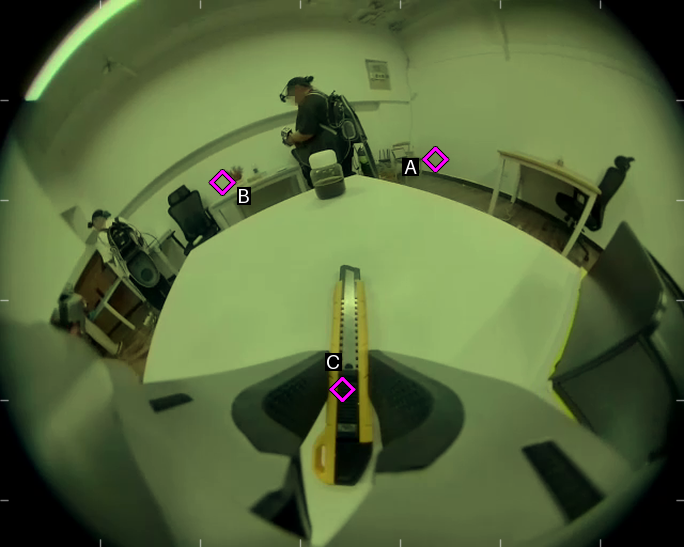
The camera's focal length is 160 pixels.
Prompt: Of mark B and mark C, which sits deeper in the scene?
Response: mark B

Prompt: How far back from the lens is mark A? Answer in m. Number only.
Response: 2.42

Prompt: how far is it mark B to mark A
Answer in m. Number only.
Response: 3.56

